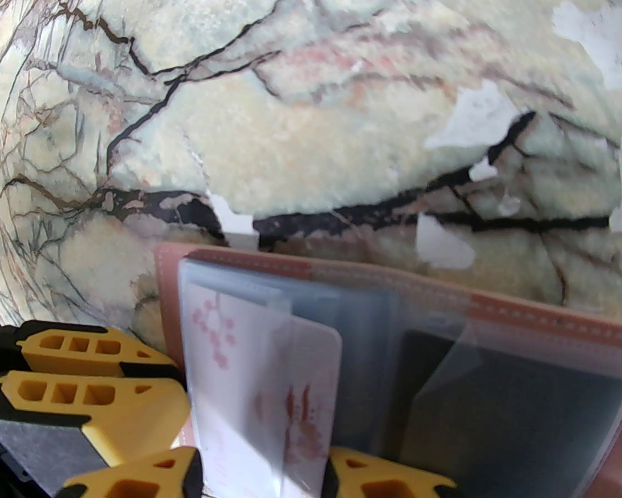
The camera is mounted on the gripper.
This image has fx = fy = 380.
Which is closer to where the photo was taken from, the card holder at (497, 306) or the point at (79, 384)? That's the card holder at (497, 306).
